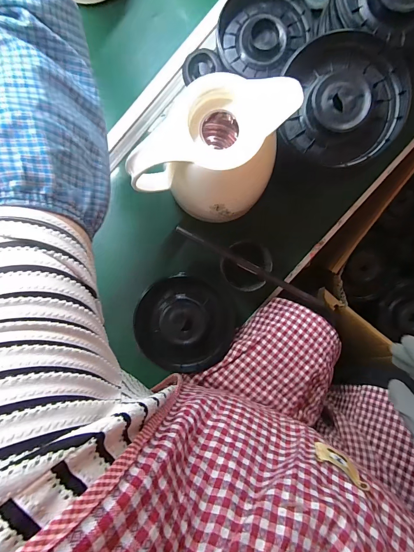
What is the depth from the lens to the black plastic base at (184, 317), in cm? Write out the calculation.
Edges: (133, 323), (237, 323)
True span across the view ~ 15.4 cm
Apparent span = 237 - 133 = 104 px
Focal length ~ 300 px
Distance from the camera = focal length * true span / apparent span = 300 * 15.4 / 104 = 44.4 cm
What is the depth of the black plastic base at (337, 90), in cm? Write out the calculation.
Edges: (345, 30), (345, 167)
True span across the view ~ 15.5 cm
Apparent span = 167 - 30 = 137 px
Distance from the camera = focal length * true span / apparent span = 300 * 15.5 / 137 = 33.9 cm
